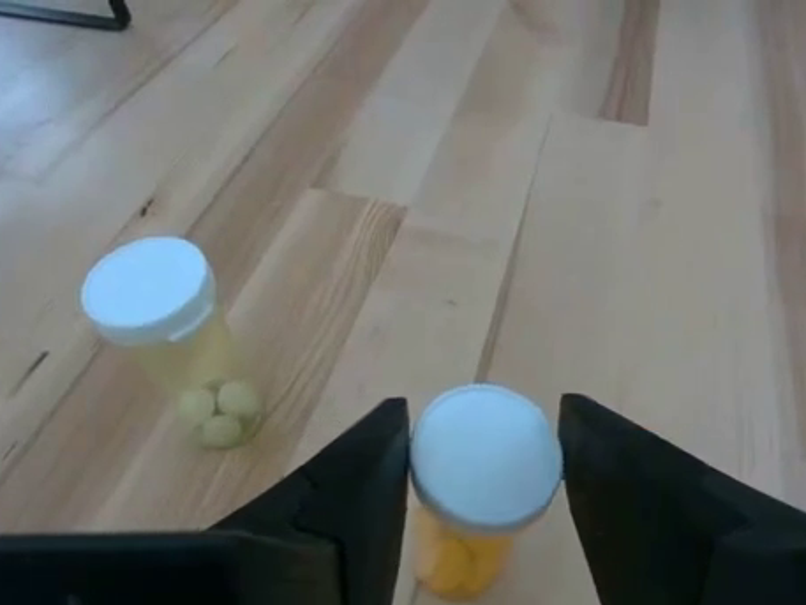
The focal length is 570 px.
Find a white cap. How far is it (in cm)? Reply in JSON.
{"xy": [485, 450], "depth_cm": 9.6}
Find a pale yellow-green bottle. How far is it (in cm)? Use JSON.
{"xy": [149, 293], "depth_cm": 12.0}
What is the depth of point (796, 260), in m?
0.207
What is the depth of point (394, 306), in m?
0.197
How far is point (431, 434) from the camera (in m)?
0.098
